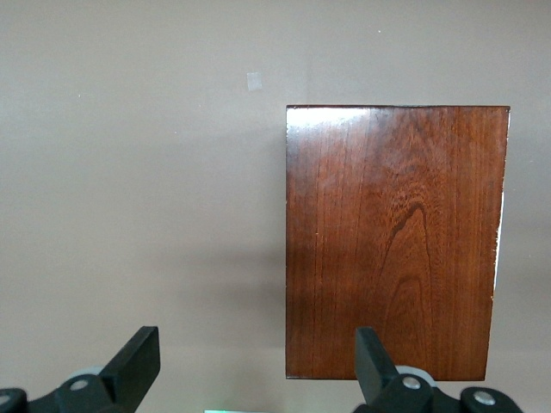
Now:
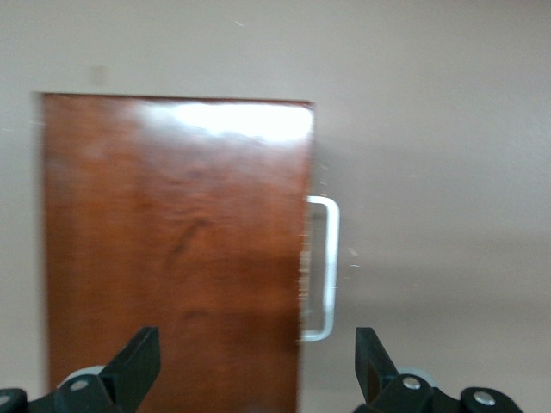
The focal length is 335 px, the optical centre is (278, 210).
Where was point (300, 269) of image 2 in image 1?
[497, 240]
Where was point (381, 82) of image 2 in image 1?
[507, 77]
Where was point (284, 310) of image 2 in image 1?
[482, 273]
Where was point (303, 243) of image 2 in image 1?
[500, 219]
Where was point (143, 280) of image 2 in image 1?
[368, 254]
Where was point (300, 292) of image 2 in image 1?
[495, 259]
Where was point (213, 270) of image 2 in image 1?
[426, 243]
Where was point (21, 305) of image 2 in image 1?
[188, 285]
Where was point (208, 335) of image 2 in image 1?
[419, 296]
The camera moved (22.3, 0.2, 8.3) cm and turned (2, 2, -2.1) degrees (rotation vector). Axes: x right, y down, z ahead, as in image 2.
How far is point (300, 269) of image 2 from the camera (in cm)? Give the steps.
Match in image 1: (497, 240)
Lens distortion: small
Without the rotation = (497, 240) rotated by (-2, -2, 2.1) degrees = (480, 259)
Disparity in x = 480 - 300 = 180 px
Pixels from centre = 480 - 278 = 202 px
Depth = (focal length * move right - pixels from centre * move ahead) / disparity = (335 * 22.3 - 202 * 8.3) / 180 = (7470.5 - 1676.6) / 180 = 5793.9 / 180 = 32.2 cm
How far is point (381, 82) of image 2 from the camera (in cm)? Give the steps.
Match in image 1: (507, 77)
Lens distortion: small
Without the rotation = (507, 77) rotated by (-2, -2, 2.1) degrees = (492, 101)
Disparity in x = 492 - 381 = 111 px
Pixels from centre = 492 - 278 = 214 px
Depth = (focal length * move right - pixels from centre * move ahead) / disparity = (335 * 22.3 - 214 * 8.3) / 111 = (7470.5 - 1776.2) / 111 = 5694.3 / 111 = 51.3 cm
